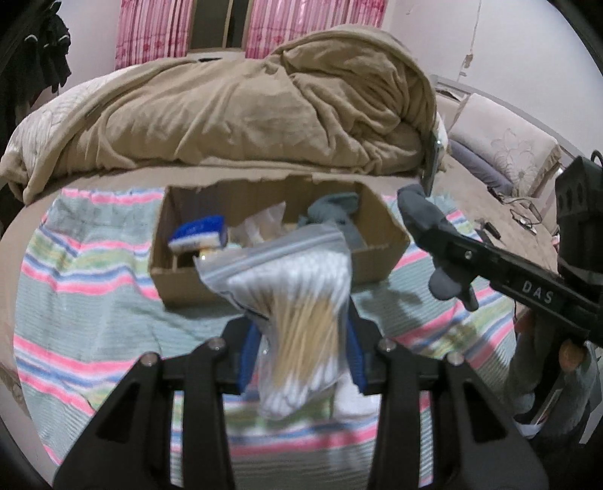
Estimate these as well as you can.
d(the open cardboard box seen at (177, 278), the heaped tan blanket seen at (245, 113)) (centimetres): 38.9
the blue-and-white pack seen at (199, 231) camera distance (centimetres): 20.8
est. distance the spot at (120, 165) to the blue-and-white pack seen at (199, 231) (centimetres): 38.3
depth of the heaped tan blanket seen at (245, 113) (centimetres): 41.4
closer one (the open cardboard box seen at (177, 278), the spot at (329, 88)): open cardboard box seen at (177, 278)
